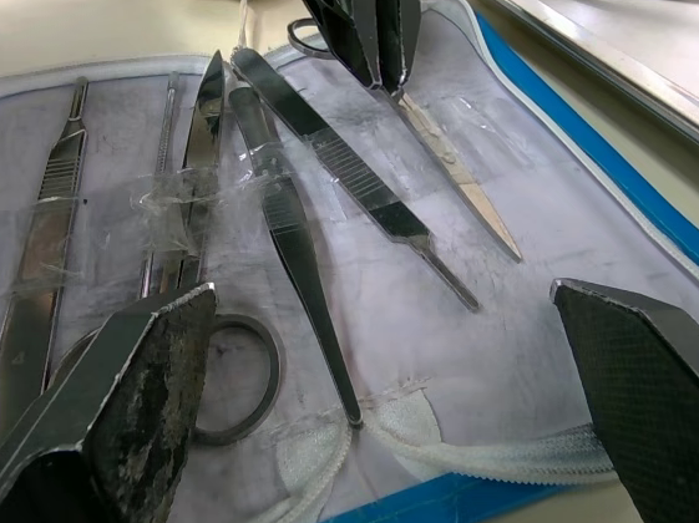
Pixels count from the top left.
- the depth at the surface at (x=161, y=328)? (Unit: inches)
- 2.7 inches
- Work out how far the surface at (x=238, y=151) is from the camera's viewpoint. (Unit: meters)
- 0.139 meters
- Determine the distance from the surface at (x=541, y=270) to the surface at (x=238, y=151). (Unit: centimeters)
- 8.7 centimeters
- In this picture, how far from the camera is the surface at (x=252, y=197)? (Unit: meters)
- 0.125 meters
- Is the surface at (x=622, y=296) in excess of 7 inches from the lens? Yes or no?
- no
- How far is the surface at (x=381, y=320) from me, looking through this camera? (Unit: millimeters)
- 102 millimeters
